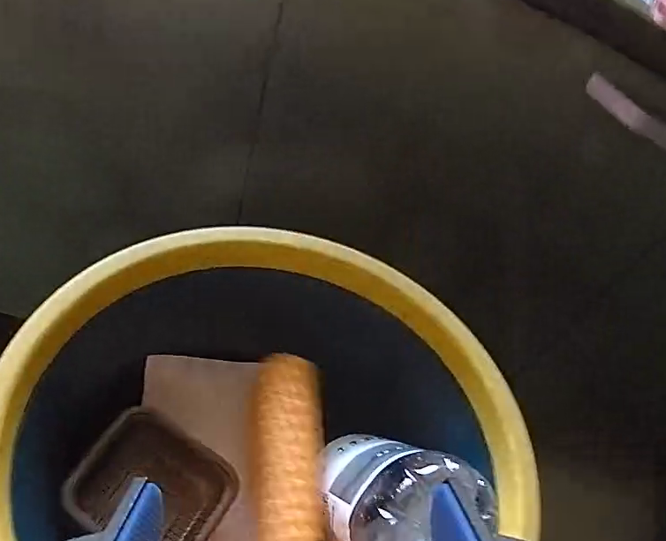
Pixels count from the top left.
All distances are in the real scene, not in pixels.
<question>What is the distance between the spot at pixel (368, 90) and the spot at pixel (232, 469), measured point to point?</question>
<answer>Just about 307 mm.</answer>
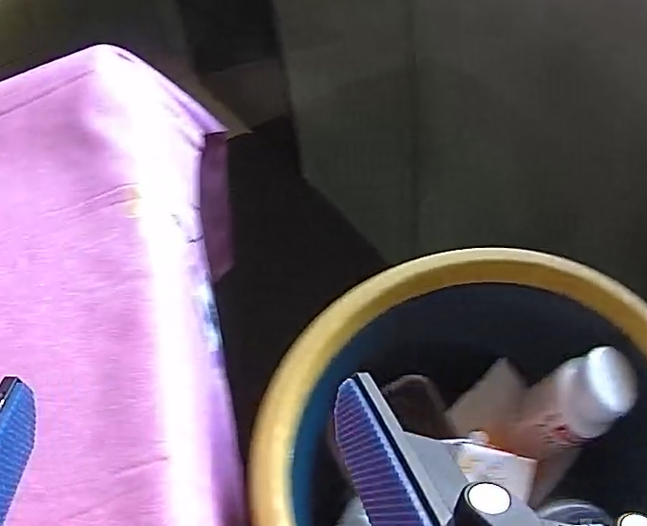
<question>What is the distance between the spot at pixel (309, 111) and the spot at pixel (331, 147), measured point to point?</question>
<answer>Just about 84 mm.</answer>
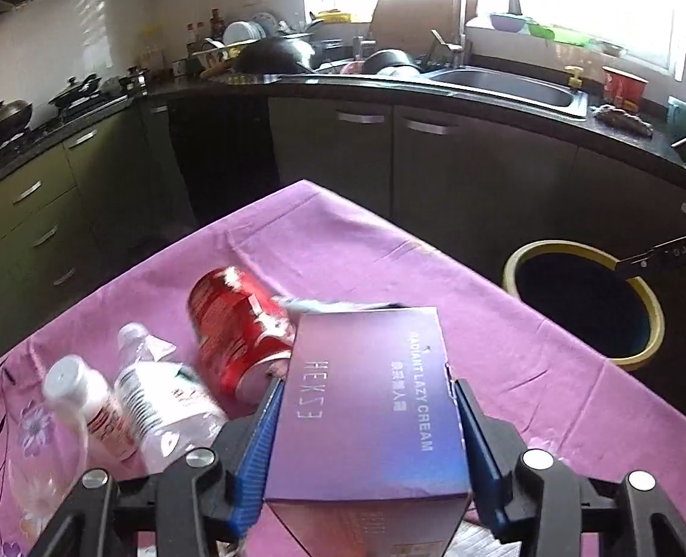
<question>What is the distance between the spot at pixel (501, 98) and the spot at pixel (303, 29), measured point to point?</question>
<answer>Just about 1042 mm.</answer>
